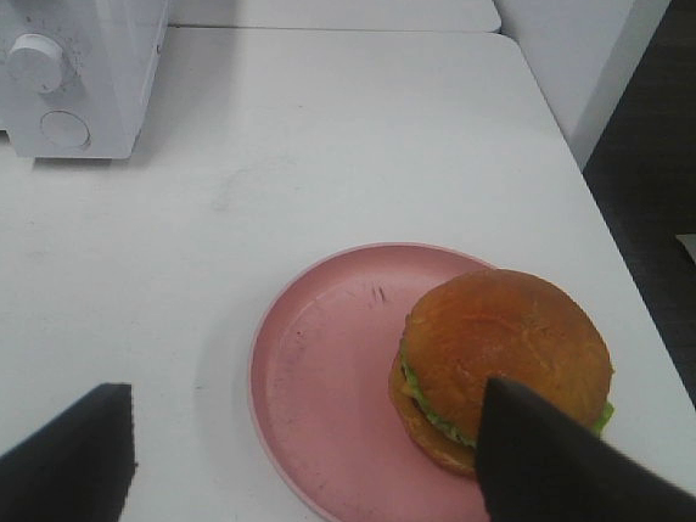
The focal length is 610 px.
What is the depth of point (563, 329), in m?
0.309
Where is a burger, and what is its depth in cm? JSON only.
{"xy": [500, 347], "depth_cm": 30.5}
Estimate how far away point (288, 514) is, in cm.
34.5
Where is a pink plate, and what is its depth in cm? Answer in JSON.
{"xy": [325, 375], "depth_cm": 39.7}
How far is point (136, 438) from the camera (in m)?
0.371
